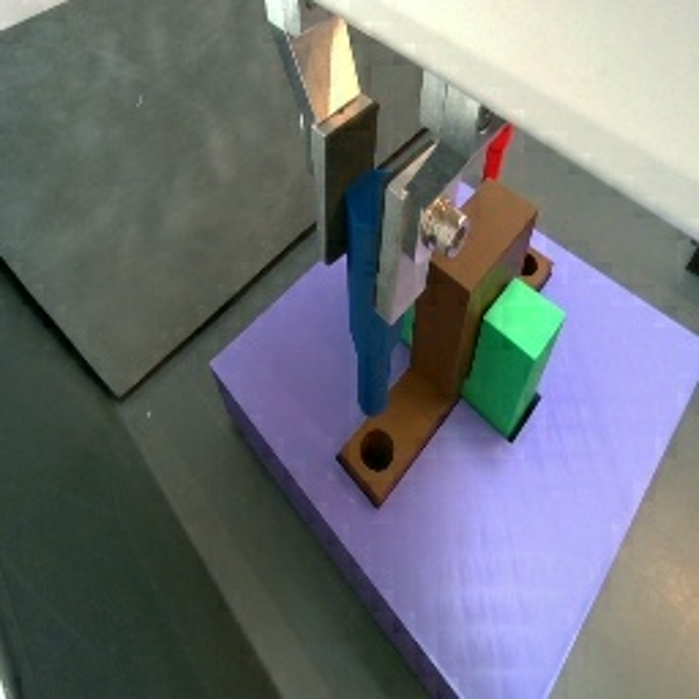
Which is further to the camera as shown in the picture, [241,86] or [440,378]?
[241,86]

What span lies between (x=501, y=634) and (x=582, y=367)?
0.449 ft

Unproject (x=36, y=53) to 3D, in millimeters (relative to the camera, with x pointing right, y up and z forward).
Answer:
(-222, 164, 310)

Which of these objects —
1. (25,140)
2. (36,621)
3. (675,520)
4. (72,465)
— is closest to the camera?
(36,621)

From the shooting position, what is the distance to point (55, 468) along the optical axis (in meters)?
0.208

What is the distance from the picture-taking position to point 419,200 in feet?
0.359

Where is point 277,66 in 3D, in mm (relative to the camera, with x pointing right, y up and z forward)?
(-60, 200, 397)

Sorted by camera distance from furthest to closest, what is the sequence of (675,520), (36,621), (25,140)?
(25,140) > (675,520) > (36,621)

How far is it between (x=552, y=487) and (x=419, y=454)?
0.073 meters

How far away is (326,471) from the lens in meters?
0.244

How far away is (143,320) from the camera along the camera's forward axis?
0.345m

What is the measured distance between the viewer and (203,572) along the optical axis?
0.270 metres

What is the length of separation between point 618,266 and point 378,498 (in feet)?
0.967

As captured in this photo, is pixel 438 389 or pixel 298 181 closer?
pixel 438 389

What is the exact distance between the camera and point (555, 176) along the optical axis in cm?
44.0

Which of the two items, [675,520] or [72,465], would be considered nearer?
[72,465]

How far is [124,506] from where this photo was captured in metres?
0.242

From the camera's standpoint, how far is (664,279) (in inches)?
14.36

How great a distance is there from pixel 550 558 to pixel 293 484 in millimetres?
141

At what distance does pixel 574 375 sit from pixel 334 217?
7.71 inches

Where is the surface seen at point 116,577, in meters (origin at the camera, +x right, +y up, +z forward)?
(-0.102, -0.076, 0.191)

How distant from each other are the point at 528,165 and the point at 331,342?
0.301 m

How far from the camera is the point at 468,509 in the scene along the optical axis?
0.228 meters
